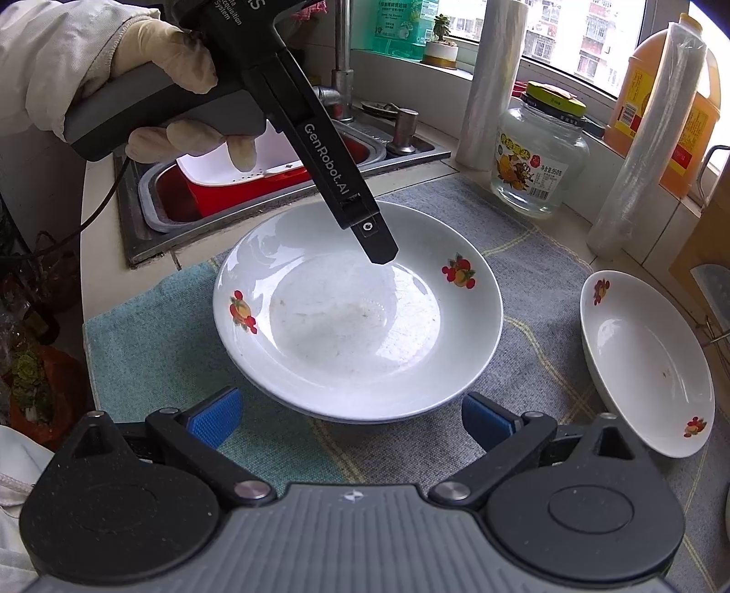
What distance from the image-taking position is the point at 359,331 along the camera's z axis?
21.1cm

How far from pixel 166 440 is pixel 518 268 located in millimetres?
295

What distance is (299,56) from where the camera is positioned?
652mm

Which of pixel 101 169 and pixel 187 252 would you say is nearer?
pixel 187 252

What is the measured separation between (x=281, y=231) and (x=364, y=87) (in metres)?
0.549

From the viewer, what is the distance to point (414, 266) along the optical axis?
0.233 metres

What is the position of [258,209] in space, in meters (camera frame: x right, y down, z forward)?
(-0.092, -0.101, 0.312)

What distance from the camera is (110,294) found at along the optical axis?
23.9 cm

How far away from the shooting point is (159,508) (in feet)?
0.148

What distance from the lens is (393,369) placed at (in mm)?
187

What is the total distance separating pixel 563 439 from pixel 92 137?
0.247 meters

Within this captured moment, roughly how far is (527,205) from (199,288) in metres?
0.353

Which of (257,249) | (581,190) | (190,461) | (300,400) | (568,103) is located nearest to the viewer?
(190,461)

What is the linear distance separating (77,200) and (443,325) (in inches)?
69.80

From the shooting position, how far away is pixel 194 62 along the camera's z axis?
109mm

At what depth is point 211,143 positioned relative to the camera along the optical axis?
15.9 cm

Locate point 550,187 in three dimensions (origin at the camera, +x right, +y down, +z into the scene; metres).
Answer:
(0.220, -0.140, 0.314)

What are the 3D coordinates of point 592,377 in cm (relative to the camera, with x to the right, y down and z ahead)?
(16.6, 4.5, 18.9)

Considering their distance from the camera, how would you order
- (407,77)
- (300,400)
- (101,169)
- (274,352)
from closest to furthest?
(300,400)
(274,352)
(101,169)
(407,77)

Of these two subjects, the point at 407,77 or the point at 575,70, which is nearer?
the point at 575,70

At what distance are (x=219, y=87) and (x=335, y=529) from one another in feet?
0.609

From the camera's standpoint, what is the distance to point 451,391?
5.96 inches

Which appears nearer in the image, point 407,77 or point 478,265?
point 478,265
